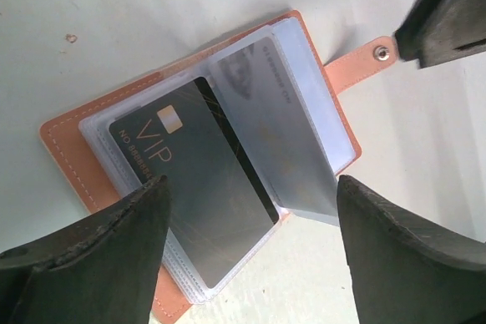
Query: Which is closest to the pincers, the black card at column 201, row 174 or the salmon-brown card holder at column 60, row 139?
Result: the black card
